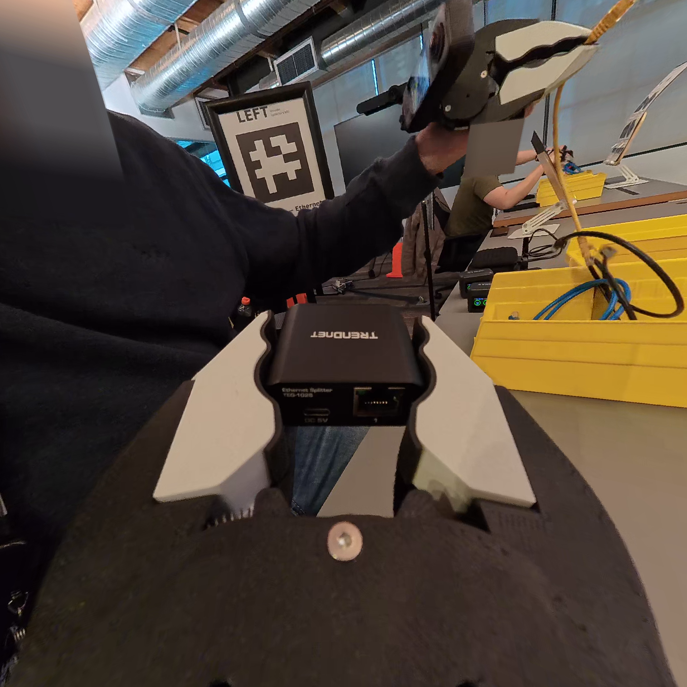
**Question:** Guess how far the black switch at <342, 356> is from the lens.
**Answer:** It's about 9.9 cm away.

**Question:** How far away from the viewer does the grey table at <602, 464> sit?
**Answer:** About 26.1 cm.

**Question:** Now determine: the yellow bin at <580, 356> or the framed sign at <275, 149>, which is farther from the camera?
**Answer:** The framed sign is farther.

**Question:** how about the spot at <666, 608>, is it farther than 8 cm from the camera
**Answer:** yes

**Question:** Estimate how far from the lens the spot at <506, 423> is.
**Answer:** That's 7.7 cm.

